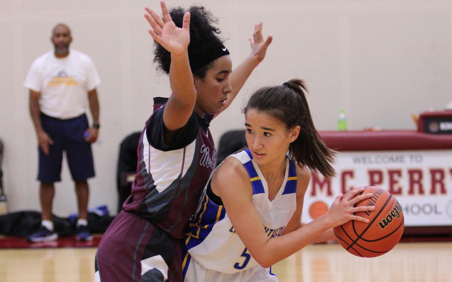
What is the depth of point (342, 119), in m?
12.85
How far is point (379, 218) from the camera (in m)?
4.75
